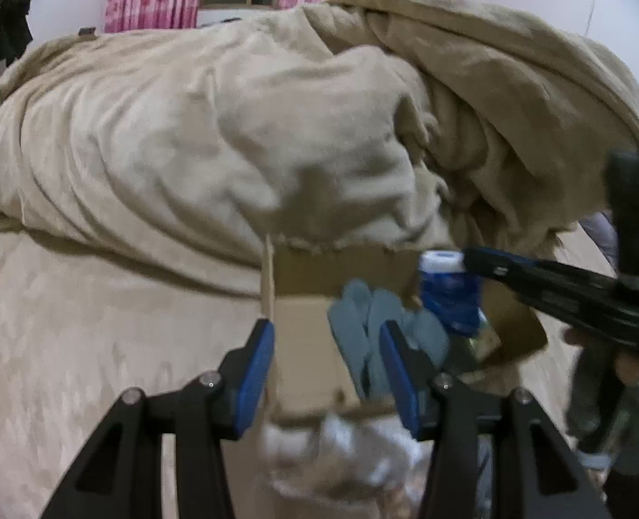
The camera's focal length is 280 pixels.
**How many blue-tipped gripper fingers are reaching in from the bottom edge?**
Two

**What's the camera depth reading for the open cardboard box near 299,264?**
approx. 0.220 m

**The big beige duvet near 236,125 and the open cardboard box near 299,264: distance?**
approx. 0.120 m

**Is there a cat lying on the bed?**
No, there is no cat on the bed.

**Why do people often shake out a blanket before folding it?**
Shaking it gets rid of dust and crumbs and helps smooth out wrinkles.

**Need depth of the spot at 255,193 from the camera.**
approx. 0.197 m

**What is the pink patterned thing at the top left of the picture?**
A pink curtain or cloth

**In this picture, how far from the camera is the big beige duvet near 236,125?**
approx. 0.184 m

